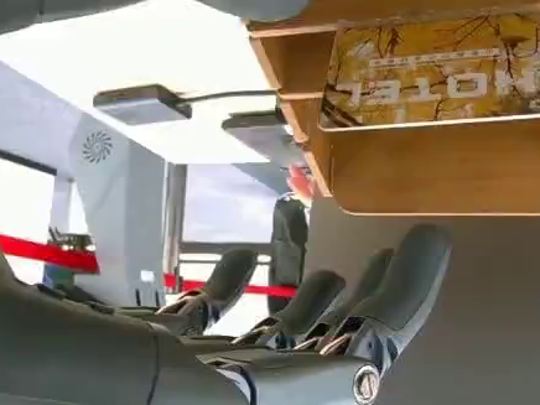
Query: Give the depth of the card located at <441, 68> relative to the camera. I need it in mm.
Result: 127 millimeters
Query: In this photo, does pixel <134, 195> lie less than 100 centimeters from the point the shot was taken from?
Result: nope
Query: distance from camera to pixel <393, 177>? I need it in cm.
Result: 20.7 centimeters
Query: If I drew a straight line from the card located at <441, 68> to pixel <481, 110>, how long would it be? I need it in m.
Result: 0.017 meters
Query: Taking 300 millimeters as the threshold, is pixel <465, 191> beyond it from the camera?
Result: nope
